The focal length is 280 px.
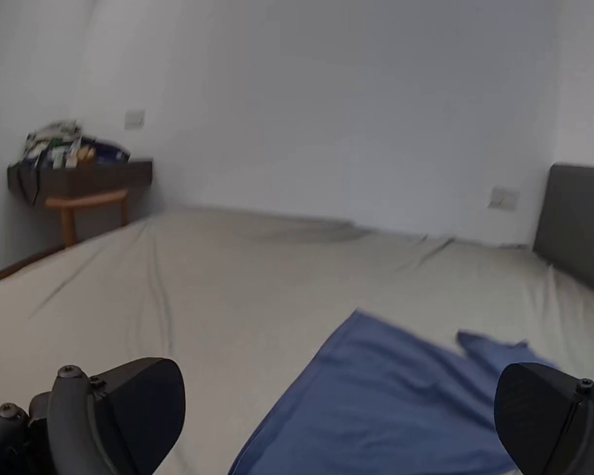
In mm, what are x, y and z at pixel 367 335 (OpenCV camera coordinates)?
(140, 205, 537)

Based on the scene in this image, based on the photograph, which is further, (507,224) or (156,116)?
(156,116)

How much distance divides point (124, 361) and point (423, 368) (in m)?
0.534

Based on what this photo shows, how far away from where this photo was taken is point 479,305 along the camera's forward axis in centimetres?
63.8

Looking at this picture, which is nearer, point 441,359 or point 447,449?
point 447,449

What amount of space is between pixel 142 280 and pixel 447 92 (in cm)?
145.3

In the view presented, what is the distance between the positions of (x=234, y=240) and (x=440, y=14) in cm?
146.3

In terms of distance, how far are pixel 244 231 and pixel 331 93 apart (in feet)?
2.512

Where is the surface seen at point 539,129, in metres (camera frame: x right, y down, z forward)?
(1.252, -0.568, 0.994)

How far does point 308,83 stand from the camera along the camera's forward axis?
122.4 centimetres

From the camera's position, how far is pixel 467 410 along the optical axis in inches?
12.89

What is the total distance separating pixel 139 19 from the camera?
1284 mm

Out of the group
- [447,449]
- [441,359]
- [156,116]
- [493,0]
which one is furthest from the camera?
[156,116]

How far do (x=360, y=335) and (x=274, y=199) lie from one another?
1.011 meters

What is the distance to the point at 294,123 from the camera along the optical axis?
1297mm

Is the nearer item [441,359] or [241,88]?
[441,359]

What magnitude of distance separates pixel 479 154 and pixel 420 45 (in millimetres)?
630

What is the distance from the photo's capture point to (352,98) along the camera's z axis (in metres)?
1.202

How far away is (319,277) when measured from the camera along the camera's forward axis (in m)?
0.786

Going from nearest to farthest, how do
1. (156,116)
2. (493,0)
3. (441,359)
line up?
(441,359) < (493,0) < (156,116)

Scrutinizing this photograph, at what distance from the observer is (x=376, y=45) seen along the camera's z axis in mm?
1095

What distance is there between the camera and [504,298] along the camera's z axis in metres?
0.662

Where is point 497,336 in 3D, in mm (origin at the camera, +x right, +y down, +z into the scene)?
(452, 239, 500)
